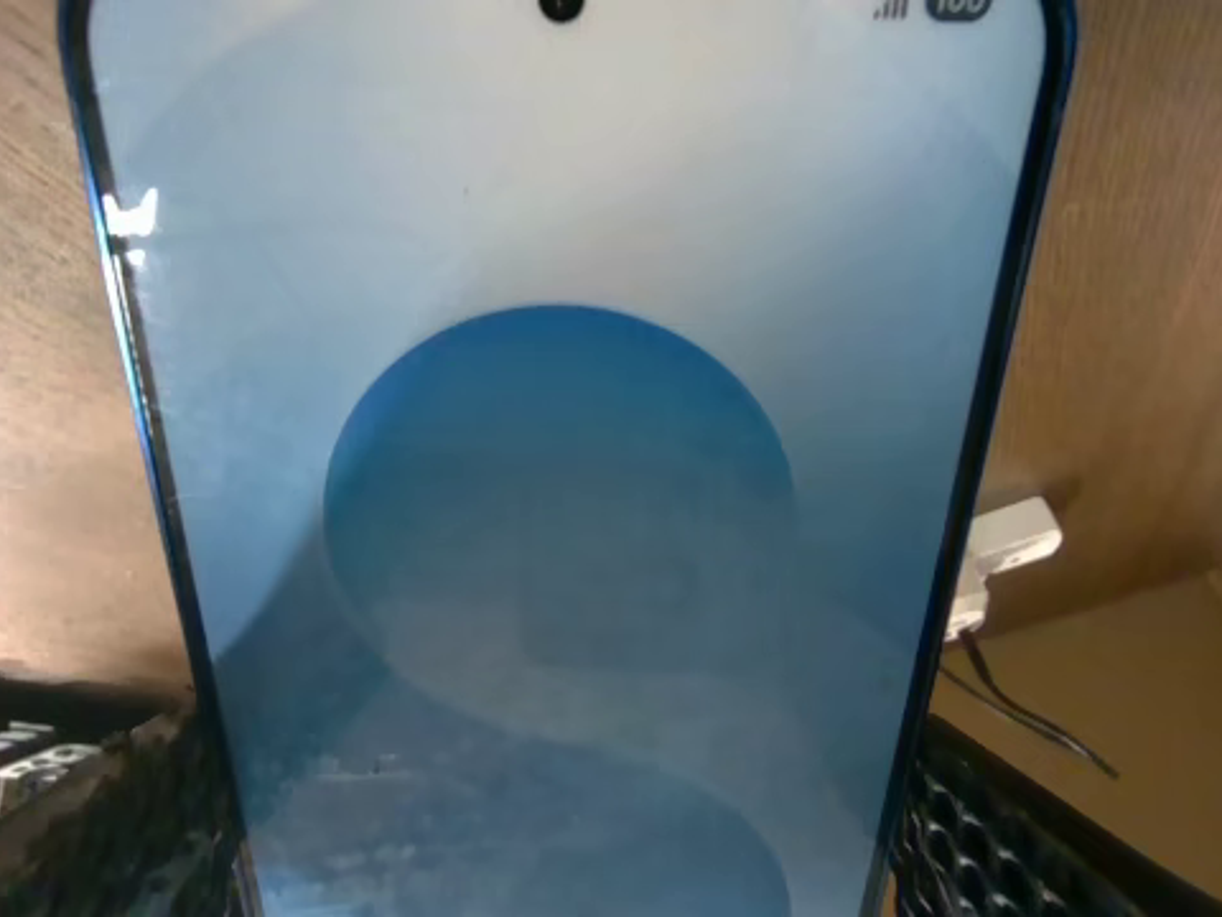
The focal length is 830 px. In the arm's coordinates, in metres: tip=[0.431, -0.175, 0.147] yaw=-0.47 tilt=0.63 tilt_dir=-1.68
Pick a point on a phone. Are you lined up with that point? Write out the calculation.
Phone: pixel (563, 258)
Where the gripper would land if lowered vertically: (571, 752)
Gap right in the image ≈ 0.008 m
Gap up in the image ≈ 0.047 m
Image right, in the arm's axes = (cos(yaw), sin(yaw)) = (cos(-0.47), sin(-0.47)) = (0.892, -0.453)
Image up, in the arm's axes = (-sin(yaw), cos(yaw)) = (0.453, 0.892)
Move = gap right * image right + gap up * image up = 0.008 * (0.892, -0.453) + 0.047 * (0.453, 0.892) = (0.028, 0.038) m
New position = tip + move = (0.431, -0.175) + (0.028, 0.038) = (0.459, -0.137) m
Distance to move = sqrt(0.028^2 + 0.038^2) = 0.047 m
Lined up (within 0.02 m)? 0.047 >= 0.02, so no
